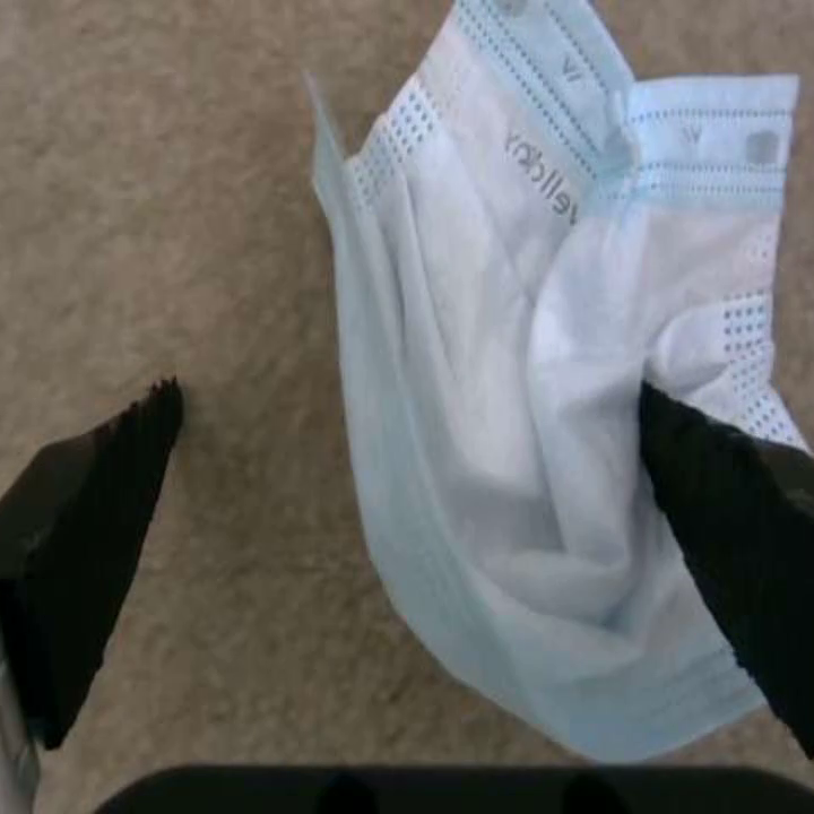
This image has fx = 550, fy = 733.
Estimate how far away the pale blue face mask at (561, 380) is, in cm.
11.6
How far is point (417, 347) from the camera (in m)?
0.118
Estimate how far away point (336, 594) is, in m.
0.116
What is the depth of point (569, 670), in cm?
10.8
